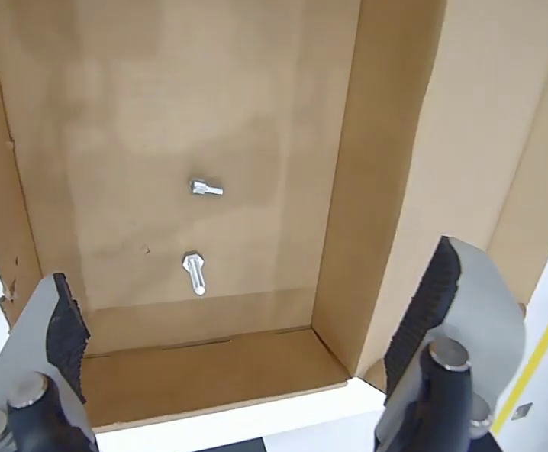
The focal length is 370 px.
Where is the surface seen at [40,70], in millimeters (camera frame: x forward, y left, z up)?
(192, 125, 82)

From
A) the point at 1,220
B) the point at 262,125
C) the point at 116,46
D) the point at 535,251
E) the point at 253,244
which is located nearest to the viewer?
the point at 1,220

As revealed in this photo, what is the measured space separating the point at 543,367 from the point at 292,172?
92.41 inches

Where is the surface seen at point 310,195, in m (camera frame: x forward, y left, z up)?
(0.271, -0.023, 0.021)

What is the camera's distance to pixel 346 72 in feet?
0.799

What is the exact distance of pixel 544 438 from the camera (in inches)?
93.74

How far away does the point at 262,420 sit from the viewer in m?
0.359

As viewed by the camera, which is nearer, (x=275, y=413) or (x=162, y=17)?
(x=162, y=17)

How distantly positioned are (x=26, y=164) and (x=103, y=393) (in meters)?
0.155

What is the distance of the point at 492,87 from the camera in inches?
9.91

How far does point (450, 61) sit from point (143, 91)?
0.553 feet

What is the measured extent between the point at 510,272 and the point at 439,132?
255 mm

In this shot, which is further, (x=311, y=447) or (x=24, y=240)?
(x=311, y=447)

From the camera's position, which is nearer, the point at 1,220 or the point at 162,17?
the point at 1,220

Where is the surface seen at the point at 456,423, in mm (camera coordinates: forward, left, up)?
(69, -35, -39)

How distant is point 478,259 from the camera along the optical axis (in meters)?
0.103

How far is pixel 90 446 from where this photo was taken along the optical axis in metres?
0.067

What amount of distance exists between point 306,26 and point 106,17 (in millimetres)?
111

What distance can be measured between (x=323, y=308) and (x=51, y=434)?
0.251 m

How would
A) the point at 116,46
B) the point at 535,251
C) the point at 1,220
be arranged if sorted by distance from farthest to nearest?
the point at 535,251, the point at 116,46, the point at 1,220

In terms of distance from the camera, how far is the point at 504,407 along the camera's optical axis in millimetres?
2005

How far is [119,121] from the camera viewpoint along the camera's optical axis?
8.39 inches

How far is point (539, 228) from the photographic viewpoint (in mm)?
367
